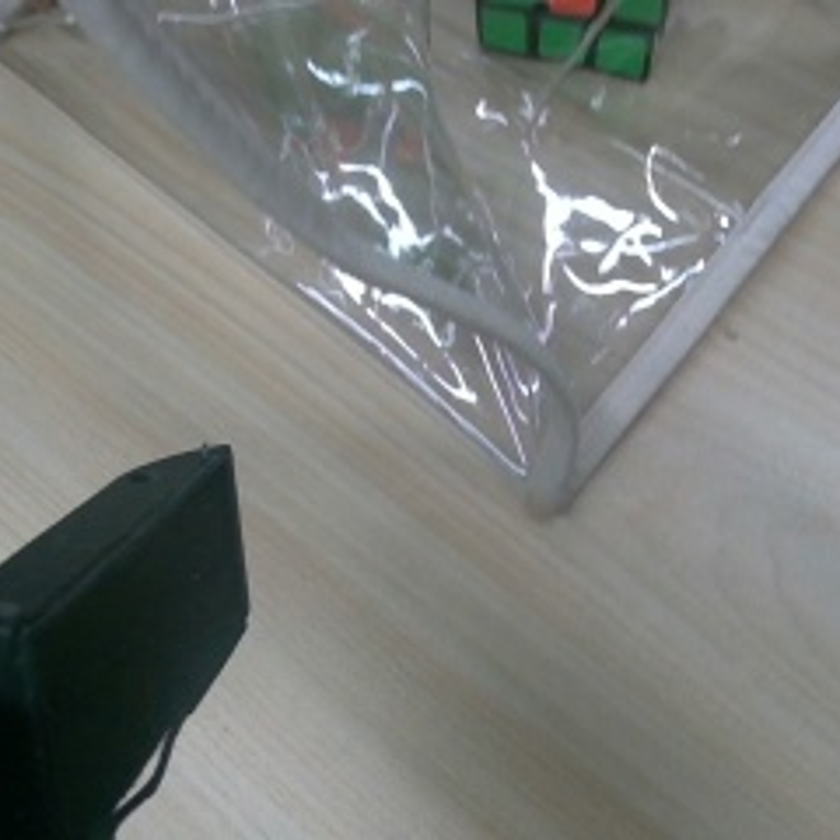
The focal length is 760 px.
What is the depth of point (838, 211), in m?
0.22
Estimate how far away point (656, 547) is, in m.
0.18
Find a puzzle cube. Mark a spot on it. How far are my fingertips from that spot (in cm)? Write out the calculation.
Where the fingertips would meet: at (590, 463), depth: about 11.2 cm
Puzzle cube: at (617, 54), depth: about 23.2 cm
Forward = object depth - fingertip depth = 23.2 - 11.2 = 12.0 cm
Right of the fingertips: about 1.8 cm
Down from the fingertips: about -11.8 cm
Total distance = sqrt(forward^2 + right^2 + down^2) = sqrt(12.0^2 + 1.8^2 + (-11.8)^2) = 16.9 cm
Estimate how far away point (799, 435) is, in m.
0.19
